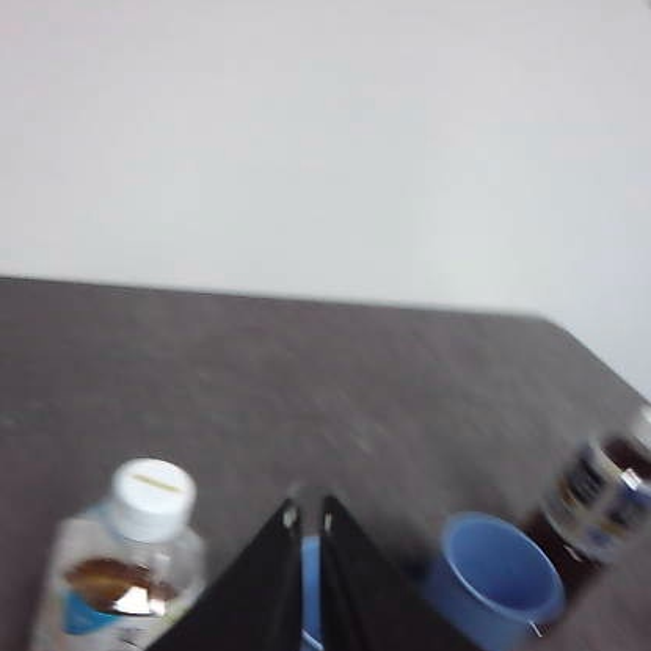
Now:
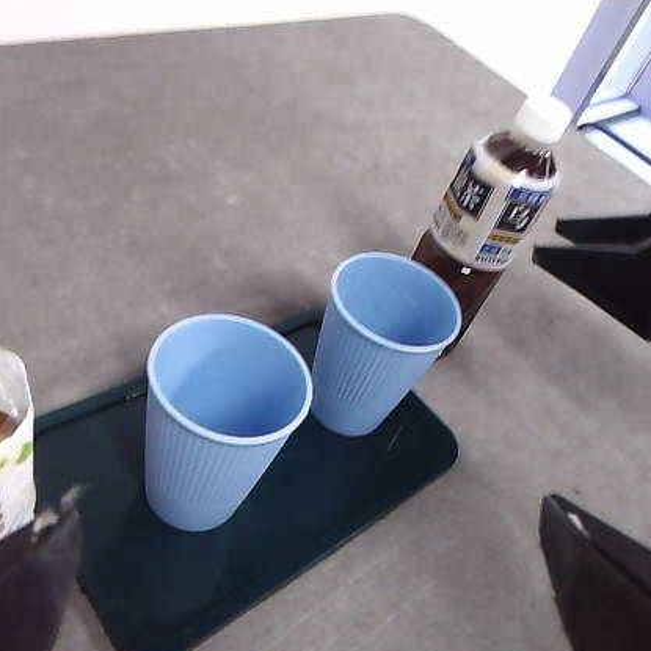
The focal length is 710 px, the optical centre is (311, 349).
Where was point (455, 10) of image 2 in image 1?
[589, 319]
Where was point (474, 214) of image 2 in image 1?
[586, 503]
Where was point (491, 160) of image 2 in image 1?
[607, 458]
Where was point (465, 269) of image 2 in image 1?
[572, 551]
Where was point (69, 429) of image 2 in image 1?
hidden
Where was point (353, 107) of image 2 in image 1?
[484, 386]
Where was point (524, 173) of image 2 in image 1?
[634, 476]
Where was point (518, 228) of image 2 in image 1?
[629, 526]
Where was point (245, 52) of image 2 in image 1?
[397, 326]
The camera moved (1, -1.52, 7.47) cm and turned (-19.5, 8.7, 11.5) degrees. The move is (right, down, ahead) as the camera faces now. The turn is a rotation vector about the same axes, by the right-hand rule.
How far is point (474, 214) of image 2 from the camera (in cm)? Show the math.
Match in image 1: (586, 503)
Lens distortion: small
Without the rotation = (586, 503) rotated by (19.5, -8.7, -11.5) degrees = (467, 214)
Disparity in x = 467 - 474 = -7 px, too small to triangulate
Estimated depth: about 47.8 cm
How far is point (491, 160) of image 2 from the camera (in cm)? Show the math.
Match in image 1: (607, 458)
Lens distortion: small
Without the rotation = (607, 458) rotated by (19.5, -8.7, -11.5) degrees = (482, 166)
Disparity in x = 482 - 491 = -9 px, too small to triangulate
Estimated depth: about 46.0 cm
